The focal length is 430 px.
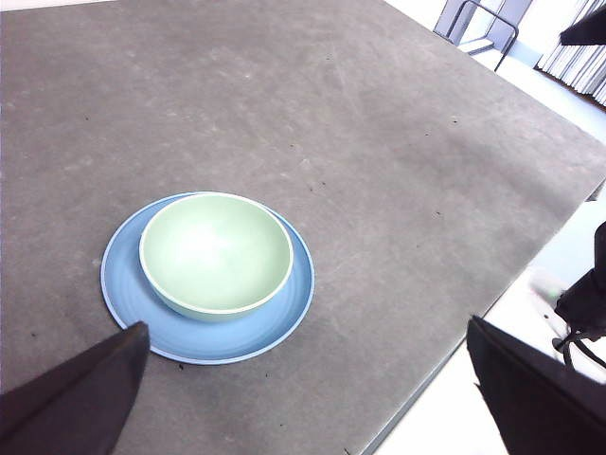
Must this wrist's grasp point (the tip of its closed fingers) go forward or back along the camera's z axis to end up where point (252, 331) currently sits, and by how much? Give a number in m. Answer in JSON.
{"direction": "forward", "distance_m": 0.282}

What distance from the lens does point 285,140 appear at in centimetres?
61.7

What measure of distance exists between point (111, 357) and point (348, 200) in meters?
0.480

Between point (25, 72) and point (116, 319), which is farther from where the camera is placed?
point (25, 72)

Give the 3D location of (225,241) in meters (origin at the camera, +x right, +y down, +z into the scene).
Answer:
(-0.090, 0.014, 0.458)

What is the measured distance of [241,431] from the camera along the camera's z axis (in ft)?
1.152

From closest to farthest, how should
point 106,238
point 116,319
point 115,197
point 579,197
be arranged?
point 116,319
point 106,238
point 115,197
point 579,197

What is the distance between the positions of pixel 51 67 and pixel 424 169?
0.550 metres

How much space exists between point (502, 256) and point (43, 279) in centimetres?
52.6

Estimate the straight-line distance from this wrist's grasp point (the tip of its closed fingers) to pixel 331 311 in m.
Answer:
0.331

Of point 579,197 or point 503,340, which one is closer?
point 503,340

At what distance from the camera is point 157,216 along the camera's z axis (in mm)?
411

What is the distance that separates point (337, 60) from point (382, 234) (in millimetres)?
431

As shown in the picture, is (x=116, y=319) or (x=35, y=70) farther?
(x=35, y=70)

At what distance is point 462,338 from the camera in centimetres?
46.5

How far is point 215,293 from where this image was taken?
0.421 metres

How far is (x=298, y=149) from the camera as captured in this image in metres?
0.611

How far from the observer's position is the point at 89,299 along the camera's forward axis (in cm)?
39.2

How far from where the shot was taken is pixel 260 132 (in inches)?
24.30

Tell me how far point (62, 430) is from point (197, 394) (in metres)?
0.296

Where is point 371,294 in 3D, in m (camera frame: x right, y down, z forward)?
(0.068, 0.073, 0.474)

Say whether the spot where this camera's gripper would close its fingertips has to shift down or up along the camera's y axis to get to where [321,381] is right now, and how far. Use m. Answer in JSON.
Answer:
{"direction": "down", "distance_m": 0.111}

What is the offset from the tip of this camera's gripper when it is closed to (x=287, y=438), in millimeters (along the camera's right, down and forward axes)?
(-20, 144, 233)

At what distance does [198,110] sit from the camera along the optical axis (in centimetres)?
61.3

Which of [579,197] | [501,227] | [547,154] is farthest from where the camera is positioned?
[547,154]

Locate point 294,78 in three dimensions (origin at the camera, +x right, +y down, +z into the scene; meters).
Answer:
(-0.028, -0.256, 0.735)

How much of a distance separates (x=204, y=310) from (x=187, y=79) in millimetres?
424
